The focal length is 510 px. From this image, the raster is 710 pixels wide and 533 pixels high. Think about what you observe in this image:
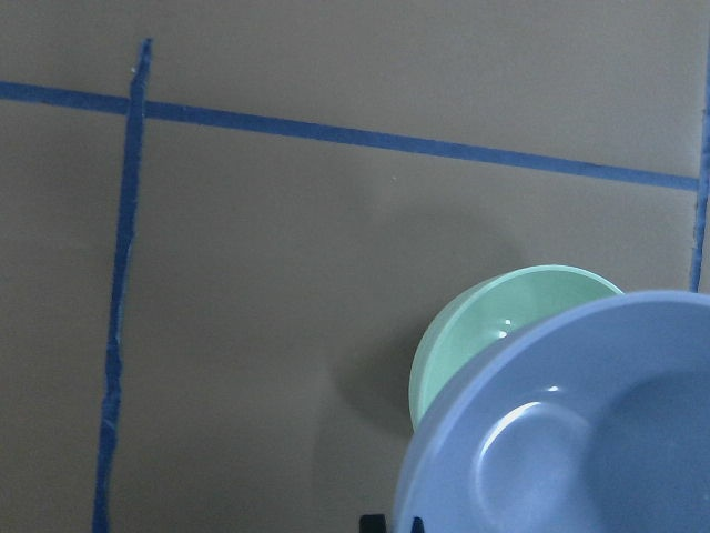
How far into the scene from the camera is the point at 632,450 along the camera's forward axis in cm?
20.1

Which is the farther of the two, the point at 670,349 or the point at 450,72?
the point at 450,72

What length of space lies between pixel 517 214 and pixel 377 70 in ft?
0.436

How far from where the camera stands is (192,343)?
304 millimetres

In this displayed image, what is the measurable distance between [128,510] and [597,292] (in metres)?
0.307

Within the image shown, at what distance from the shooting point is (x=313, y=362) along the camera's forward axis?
32.2cm

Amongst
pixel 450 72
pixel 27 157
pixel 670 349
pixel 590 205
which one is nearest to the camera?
pixel 670 349

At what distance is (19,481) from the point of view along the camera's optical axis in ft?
0.940

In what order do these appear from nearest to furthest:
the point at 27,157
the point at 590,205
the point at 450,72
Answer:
the point at 27,157 < the point at 450,72 < the point at 590,205

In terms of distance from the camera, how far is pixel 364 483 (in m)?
0.333

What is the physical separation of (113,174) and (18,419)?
0.146 m

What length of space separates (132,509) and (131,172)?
0.196 m

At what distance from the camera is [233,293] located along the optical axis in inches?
12.14

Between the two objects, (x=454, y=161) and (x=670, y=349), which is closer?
(x=670, y=349)

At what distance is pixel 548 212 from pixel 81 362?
0.310 m

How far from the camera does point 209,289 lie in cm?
30.5

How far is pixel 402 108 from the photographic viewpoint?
328mm

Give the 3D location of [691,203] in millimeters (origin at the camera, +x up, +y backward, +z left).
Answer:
(49, -385, -252)

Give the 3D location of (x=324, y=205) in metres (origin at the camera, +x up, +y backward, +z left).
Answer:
(0.039, -0.319, 0.019)

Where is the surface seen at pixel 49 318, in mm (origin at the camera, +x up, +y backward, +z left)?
(-28, -288, 171)

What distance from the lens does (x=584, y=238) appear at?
0.363 metres

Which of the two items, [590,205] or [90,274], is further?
[590,205]

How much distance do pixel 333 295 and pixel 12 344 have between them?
0.182 meters
